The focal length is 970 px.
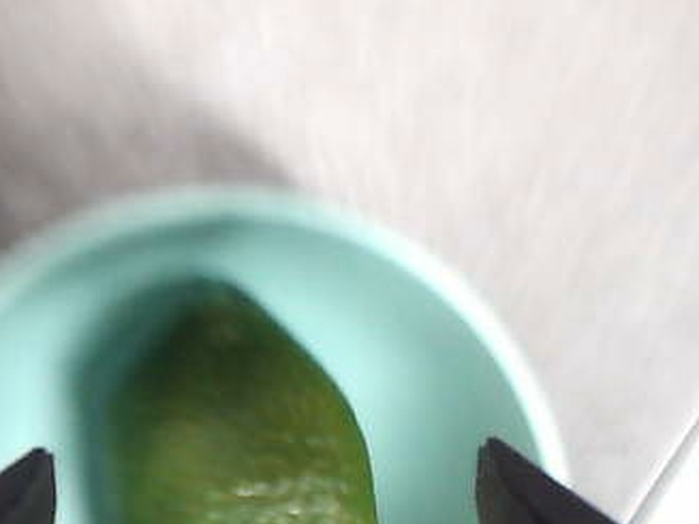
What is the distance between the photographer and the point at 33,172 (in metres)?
0.20

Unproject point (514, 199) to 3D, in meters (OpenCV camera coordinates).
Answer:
(0.040, -0.015, 0.241)

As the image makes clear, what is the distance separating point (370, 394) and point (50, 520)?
0.325 ft

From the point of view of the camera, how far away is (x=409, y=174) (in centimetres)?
23.3

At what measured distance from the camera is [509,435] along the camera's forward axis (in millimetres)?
187

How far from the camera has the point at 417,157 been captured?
234 millimetres

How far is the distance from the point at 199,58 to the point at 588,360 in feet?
0.39

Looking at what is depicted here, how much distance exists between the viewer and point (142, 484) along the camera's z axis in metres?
0.17

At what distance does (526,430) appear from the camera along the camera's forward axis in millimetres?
183

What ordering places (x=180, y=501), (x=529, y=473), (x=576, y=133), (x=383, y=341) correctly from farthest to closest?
(x=576, y=133), (x=383, y=341), (x=180, y=501), (x=529, y=473)

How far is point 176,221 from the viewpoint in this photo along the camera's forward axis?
173mm

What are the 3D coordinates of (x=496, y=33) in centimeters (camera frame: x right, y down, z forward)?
(3.6, -5.6, 24.1)

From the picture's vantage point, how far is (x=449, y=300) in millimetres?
179

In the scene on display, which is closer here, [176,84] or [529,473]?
[529,473]

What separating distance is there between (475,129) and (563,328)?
53mm

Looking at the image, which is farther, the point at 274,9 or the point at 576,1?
the point at 576,1

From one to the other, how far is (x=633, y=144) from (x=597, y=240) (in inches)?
1.06

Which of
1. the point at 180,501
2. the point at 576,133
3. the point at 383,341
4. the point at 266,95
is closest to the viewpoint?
the point at 180,501

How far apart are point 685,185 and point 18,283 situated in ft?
0.55

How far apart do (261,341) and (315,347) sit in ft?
0.08

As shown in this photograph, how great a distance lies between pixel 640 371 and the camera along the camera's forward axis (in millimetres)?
251

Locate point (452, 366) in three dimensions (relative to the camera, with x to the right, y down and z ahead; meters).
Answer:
(0.020, 0.020, 0.190)
